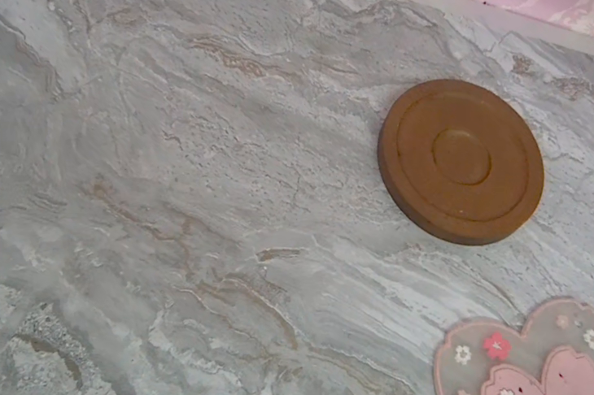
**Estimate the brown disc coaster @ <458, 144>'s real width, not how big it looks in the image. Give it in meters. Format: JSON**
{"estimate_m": 0.108}

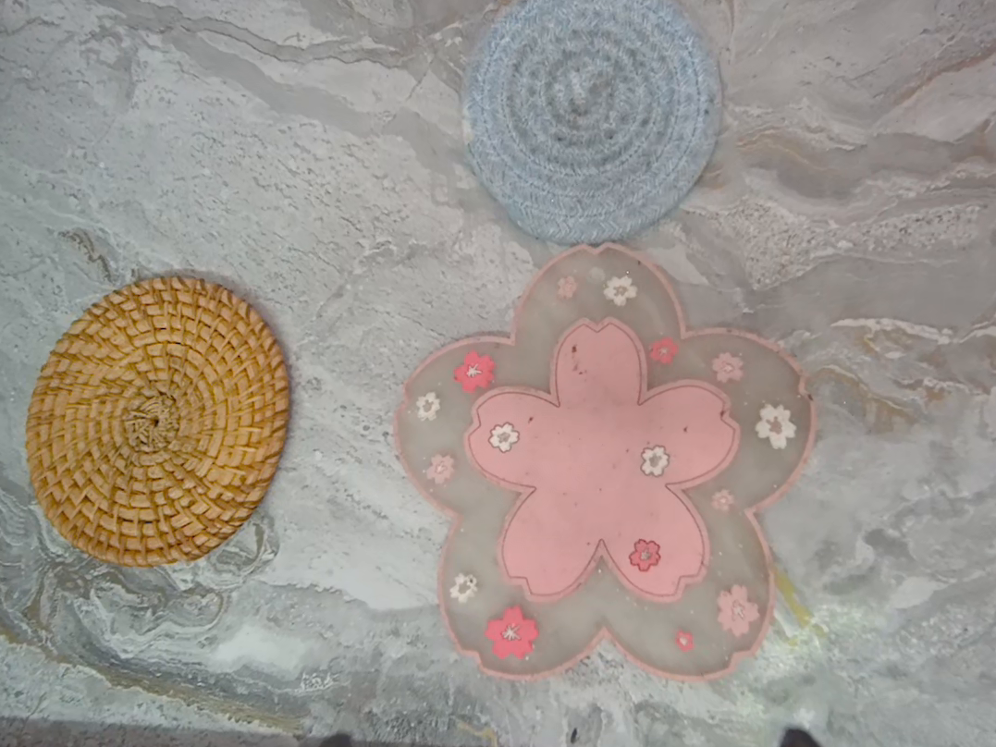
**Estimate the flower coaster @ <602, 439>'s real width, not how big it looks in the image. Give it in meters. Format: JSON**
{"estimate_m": 0.148}

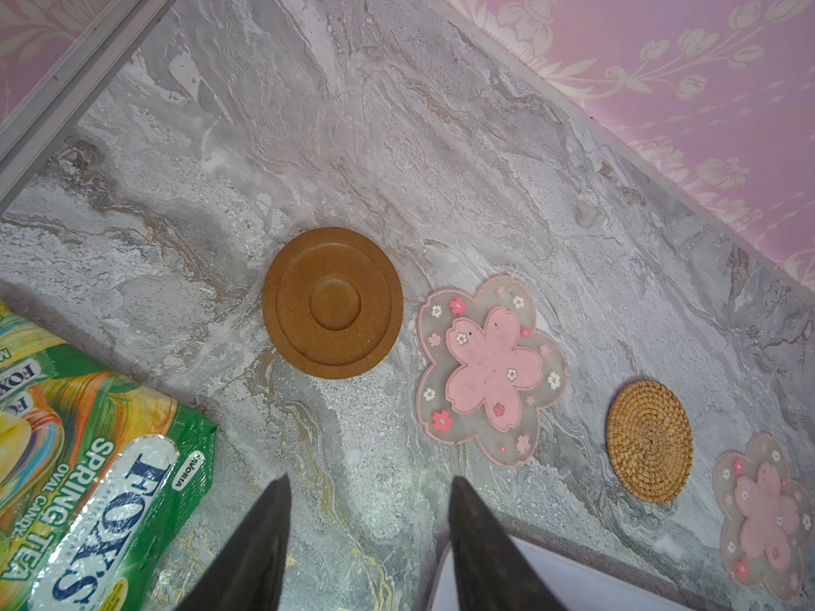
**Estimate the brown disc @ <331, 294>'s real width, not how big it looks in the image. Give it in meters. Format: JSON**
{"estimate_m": 0.107}

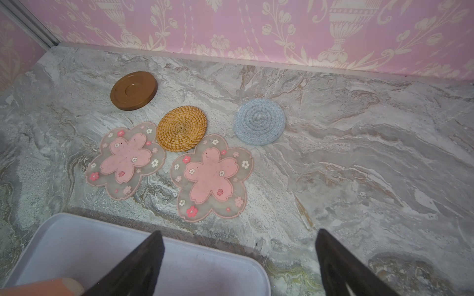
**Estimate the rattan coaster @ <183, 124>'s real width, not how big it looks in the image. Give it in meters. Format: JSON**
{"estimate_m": 0.108}

